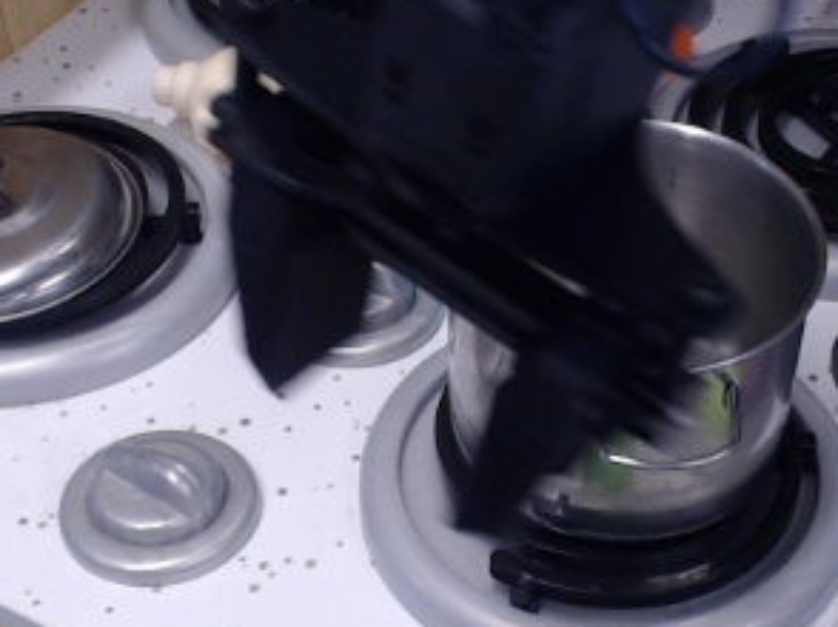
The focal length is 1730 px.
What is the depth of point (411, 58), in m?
0.26
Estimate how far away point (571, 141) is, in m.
0.27
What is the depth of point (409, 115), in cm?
26.1
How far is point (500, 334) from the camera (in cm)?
28.3
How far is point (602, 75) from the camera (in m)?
0.27
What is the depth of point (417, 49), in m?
0.25
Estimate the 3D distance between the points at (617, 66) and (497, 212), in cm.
3.0
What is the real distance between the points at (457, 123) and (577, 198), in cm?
2.4
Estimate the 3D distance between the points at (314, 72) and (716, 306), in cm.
7.5
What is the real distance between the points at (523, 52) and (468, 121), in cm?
1.7
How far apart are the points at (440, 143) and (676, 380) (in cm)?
5.2
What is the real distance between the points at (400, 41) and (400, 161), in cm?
2.0
